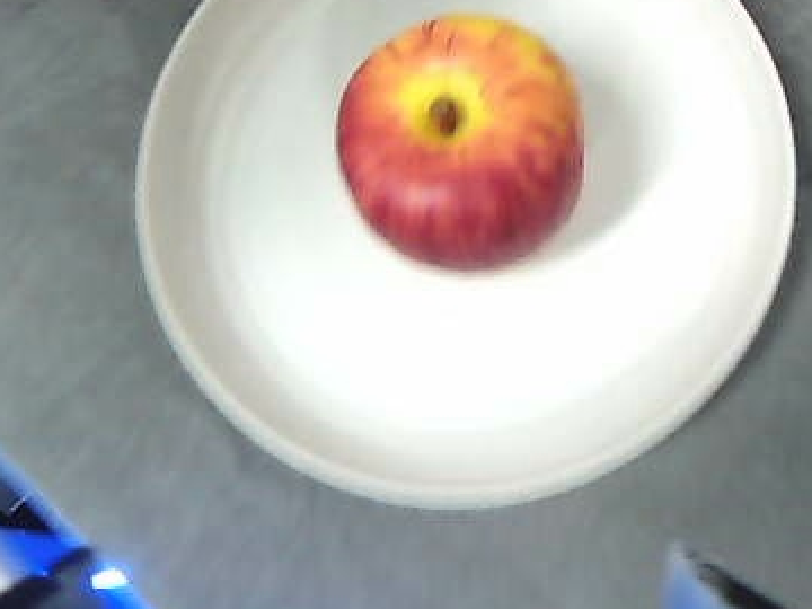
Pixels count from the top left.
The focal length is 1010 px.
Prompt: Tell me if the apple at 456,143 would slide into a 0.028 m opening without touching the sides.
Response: no

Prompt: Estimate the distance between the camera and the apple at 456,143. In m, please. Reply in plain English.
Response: About 0.269 m.

